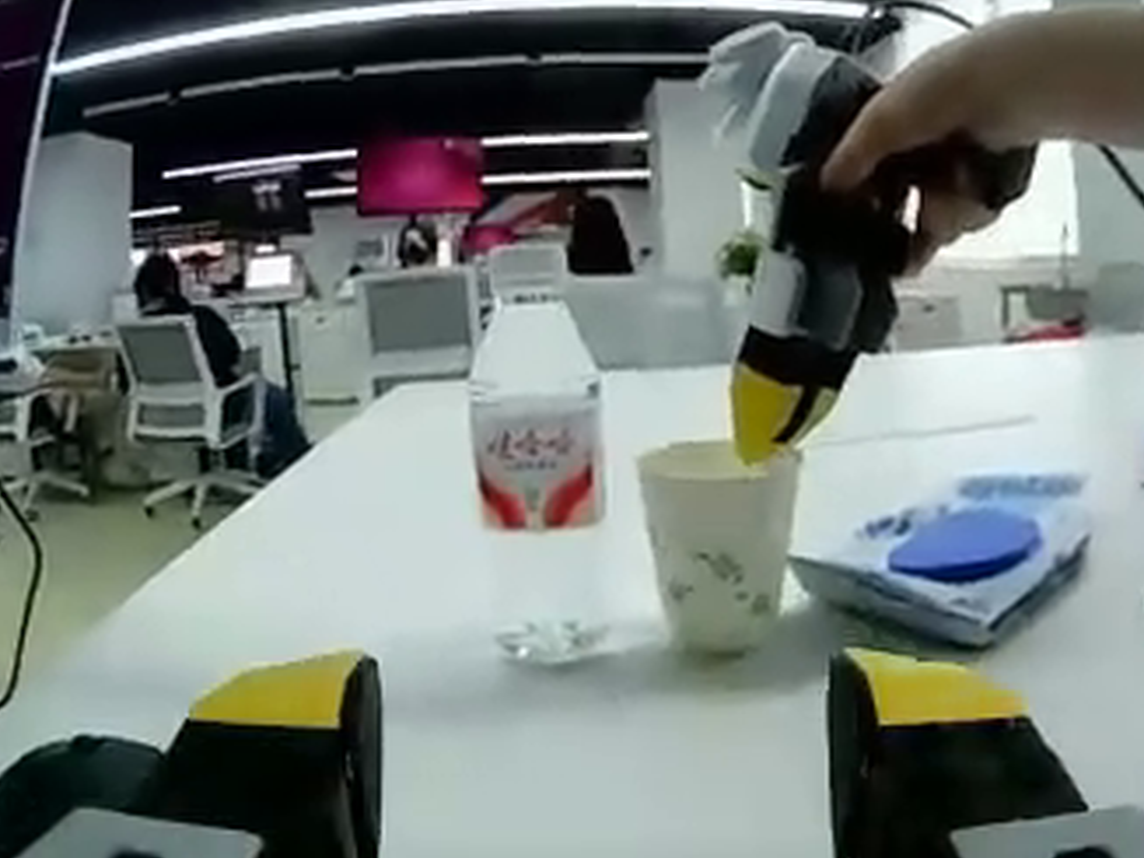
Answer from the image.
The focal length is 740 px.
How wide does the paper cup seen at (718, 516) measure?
5.7 cm
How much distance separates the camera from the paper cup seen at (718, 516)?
28.4 cm
